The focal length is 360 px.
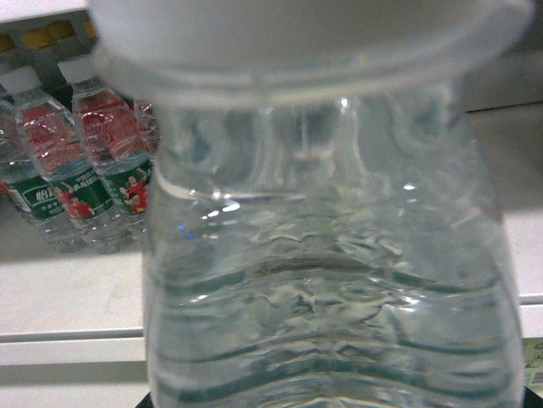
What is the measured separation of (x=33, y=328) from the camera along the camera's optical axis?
380 mm

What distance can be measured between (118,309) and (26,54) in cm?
28.6

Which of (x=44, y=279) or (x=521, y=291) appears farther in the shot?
(x=44, y=279)

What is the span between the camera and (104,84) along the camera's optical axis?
35.2 cm

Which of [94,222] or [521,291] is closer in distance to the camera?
[521,291]

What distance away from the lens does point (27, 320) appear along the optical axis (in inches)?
15.36

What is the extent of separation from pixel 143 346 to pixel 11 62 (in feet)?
1.094

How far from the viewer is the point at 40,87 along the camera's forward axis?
0.367 meters

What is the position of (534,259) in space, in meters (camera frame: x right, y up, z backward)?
(0.243, -0.051, -0.319)

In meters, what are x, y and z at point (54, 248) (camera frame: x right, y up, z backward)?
(-0.289, -0.060, -0.478)

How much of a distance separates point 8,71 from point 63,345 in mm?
277

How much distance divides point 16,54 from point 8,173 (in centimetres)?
12.8

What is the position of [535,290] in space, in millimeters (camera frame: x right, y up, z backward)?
(223, -73, -291)

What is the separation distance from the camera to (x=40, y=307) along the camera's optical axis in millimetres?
402

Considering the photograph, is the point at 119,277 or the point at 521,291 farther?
the point at 119,277

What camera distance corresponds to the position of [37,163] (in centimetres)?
38.4

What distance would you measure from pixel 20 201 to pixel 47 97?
137 mm

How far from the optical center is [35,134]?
368mm

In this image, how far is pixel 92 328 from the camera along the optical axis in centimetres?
36.3

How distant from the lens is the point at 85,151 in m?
0.373

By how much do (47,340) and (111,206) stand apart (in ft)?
0.516
